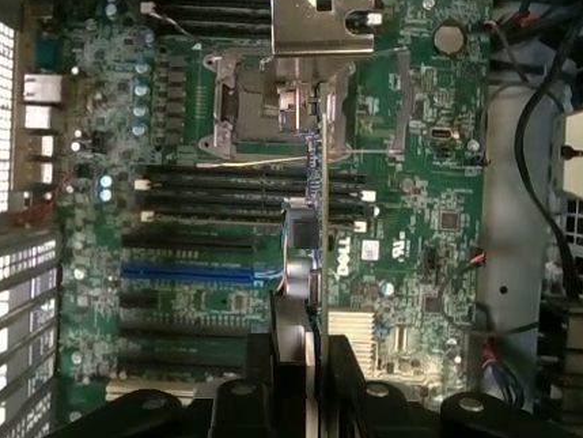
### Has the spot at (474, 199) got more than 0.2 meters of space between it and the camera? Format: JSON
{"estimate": true}

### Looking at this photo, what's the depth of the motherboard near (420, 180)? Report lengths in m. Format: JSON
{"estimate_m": 0.365}

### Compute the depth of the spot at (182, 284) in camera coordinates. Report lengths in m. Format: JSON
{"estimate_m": 0.363}

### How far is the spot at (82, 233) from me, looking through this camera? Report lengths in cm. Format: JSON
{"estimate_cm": 35.7}

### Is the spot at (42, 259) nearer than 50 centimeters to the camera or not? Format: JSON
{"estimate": true}

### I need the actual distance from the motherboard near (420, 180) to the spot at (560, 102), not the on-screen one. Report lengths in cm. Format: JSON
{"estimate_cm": 11.2}

